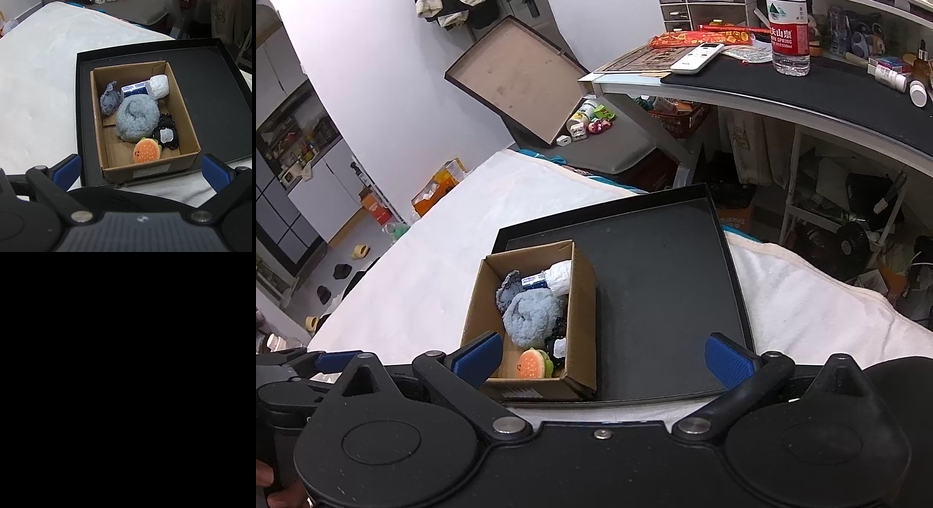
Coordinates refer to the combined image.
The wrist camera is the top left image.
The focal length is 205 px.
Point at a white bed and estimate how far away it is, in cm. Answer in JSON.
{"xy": [7, 103], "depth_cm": 45.7}
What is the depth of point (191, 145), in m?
0.33
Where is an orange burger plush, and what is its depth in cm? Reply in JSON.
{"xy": [146, 151], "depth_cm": 35.0}
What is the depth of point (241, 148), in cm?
40.3
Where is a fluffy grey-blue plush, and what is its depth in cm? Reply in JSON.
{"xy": [138, 118], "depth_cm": 36.8}
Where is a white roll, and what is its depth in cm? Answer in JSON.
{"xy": [158, 86], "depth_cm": 38.9}
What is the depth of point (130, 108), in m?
0.37
